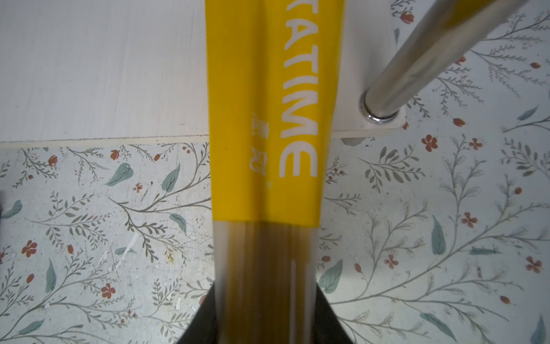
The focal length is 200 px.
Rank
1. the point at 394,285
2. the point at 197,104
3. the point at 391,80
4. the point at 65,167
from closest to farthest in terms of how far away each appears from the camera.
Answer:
the point at 391,80 < the point at 197,104 < the point at 394,285 < the point at 65,167

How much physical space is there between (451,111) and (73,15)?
1.327 feet

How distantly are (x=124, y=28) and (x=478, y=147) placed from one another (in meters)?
0.375

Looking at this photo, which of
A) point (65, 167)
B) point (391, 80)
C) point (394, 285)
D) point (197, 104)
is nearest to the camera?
point (391, 80)

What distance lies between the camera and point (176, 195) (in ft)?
0.725

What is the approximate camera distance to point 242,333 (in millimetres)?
60

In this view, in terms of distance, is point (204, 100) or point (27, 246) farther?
point (27, 246)

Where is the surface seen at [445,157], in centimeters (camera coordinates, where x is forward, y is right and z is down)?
(22.2, 18.0, -1.5)

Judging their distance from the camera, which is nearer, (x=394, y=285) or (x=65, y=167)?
(x=394, y=285)

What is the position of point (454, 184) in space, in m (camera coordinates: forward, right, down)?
(0.217, 0.184, 0.012)

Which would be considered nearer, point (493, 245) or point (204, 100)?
point (204, 100)

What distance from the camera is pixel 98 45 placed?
0.179 meters

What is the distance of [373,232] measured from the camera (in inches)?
8.33

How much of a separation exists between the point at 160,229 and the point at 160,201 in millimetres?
28

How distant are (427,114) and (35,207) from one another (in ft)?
1.500

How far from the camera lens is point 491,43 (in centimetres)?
24.1

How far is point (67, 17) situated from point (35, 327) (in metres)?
0.299

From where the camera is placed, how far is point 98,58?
0.579 ft

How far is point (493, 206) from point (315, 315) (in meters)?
0.251

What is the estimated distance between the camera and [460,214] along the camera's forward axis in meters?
0.213

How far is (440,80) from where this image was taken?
23.6 cm

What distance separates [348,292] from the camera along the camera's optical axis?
0.203 m

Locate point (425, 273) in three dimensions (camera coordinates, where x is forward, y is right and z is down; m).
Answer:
(0.205, 0.144, 0.091)
